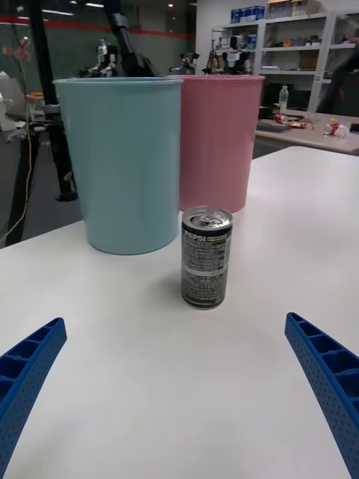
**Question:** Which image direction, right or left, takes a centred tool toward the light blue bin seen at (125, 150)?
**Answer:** Left

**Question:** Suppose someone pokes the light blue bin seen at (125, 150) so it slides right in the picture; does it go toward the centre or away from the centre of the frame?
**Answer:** Toward the centre

